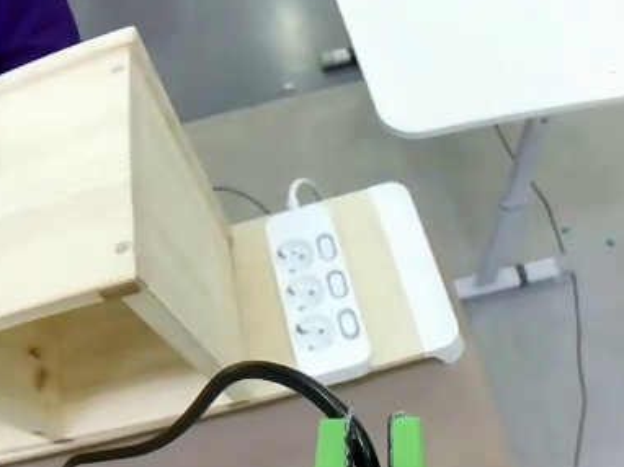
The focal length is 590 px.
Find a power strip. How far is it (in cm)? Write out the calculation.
Position in the image: (312, 275)
Edge pixels: (282, 303), (352, 286)
Apparent size = √((352 - 282)² + (303 - 286)²) = 72 px
True size ≈ 6.8 cm
Depth = focal length × true size / apparent size = 590 × 6.8 / 72 = 55.7 cm
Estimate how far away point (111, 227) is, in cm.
30.5
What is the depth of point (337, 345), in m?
0.535
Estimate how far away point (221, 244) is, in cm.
56.4
